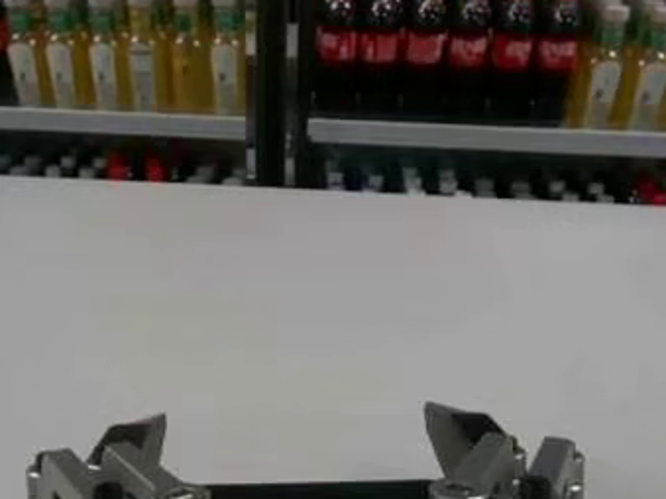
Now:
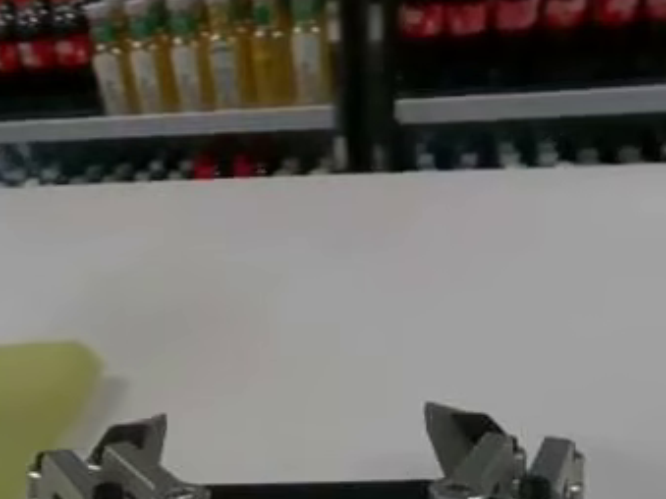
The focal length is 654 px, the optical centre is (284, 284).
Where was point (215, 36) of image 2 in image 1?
[134, 38]
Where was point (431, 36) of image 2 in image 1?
[345, 60]
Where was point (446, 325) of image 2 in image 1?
[323, 335]
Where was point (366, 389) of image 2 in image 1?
[241, 391]
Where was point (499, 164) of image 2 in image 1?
[404, 188]
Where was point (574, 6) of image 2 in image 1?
[477, 48]
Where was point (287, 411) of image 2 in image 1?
[163, 408]
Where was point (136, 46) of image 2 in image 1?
[54, 39]
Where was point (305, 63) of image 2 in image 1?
[222, 74]
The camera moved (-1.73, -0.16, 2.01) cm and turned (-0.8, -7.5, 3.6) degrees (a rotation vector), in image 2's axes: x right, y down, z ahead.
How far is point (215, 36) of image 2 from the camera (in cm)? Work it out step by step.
Match in image 1: (134, 38)
Lens distortion: small
With the camera's turn undone = (134, 38) rotated by (0.8, 7.5, -3.6) degrees = (206, 40)
Shift in x = 206 - 215 = -9 px, too small to triangulate
Depth by eye ≈ 109.8 cm
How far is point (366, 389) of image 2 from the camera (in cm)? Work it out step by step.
Match in image 1: (241, 391)
Lens distortion: small
With the camera's turn undone = (241, 391) rotated by (0.8, 7.5, -3.6) degrees = (333, 381)
Shift in x = 333 - 366 = -33 px
Pixels from centre = 333 - 284 = 49 px
Depth = (focal length · move right - pixels from centre · move ahead) / shift = (654 · (-1.73) - 49 · 2.01) / (-33) = (-1131.42 - 98.49) / (-33) = -1229.91 / (-33) = 37.3 cm
